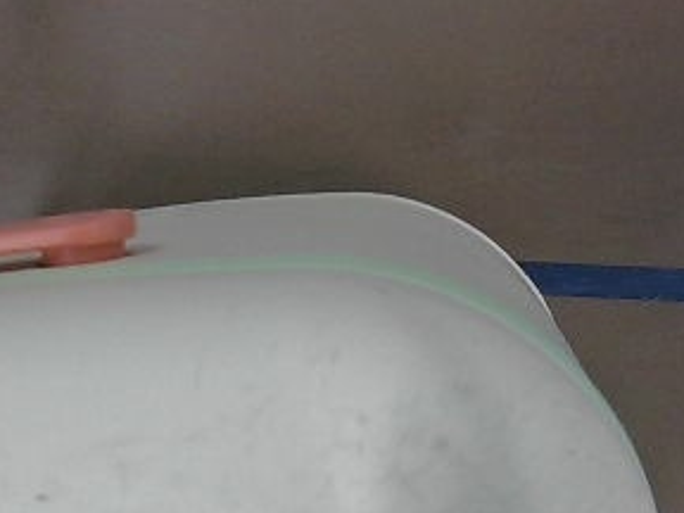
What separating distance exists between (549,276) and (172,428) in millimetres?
189

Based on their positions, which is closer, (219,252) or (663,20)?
(219,252)

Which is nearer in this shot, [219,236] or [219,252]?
[219,252]

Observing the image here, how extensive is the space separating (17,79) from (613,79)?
0.568 feet

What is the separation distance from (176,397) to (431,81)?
0.181 metres

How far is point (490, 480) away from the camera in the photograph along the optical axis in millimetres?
158

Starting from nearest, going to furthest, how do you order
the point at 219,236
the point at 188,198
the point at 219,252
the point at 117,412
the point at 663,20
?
the point at 117,412 < the point at 219,252 < the point at 219,236 < the point at 663,20 < the point at 188,198

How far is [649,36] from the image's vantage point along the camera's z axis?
1.018 feet

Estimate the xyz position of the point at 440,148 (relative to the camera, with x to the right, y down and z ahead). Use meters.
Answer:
(0.029, -0.031, 0.321)

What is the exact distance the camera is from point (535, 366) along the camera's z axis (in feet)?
0.526

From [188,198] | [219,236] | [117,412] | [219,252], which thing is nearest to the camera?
[117,412]

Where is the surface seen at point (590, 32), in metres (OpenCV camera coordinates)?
(0.070, -0.063, 0.312)

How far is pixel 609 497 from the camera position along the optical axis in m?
0.162

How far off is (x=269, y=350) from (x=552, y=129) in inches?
7.11

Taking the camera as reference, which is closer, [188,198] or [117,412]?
[117,412]

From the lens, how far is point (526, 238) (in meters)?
0.324

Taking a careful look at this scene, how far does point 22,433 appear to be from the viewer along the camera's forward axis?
0.160 meters

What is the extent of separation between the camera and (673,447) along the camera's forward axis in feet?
1.084

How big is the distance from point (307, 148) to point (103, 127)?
0.061 m

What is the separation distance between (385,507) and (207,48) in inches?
7.74

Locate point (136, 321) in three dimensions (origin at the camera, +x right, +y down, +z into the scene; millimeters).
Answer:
(-31, 10, 164)

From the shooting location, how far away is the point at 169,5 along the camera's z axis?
0.321 meters

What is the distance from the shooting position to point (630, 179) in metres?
0.318
